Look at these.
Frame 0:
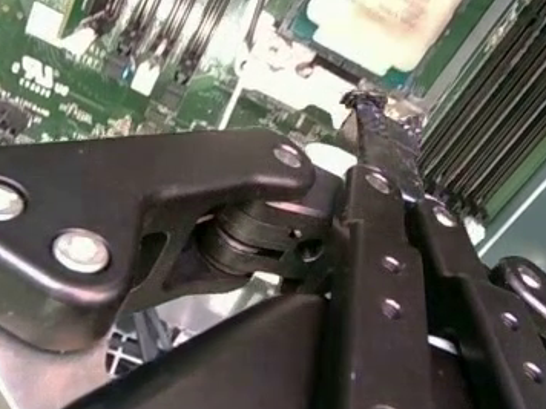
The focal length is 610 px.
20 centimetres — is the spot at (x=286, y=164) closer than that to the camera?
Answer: Yes
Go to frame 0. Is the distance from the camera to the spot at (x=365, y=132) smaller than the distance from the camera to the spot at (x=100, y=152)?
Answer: No
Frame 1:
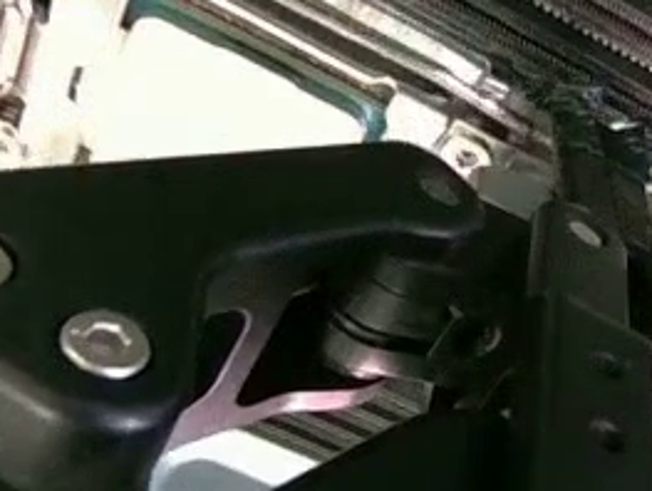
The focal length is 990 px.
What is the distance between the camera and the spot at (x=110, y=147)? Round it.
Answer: About 17 centimetres
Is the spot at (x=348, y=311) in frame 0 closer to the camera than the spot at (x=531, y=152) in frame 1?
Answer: Yes
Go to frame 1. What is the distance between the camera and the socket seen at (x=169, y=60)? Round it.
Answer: About 16 centimetres
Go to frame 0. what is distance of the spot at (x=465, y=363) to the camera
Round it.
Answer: About 9 centimetres
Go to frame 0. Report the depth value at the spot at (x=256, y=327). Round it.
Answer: About 8 centimetres
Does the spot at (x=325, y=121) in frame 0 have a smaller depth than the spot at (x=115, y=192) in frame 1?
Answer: No
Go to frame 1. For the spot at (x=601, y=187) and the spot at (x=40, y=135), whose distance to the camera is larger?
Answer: The spot at (x=40, y=135)
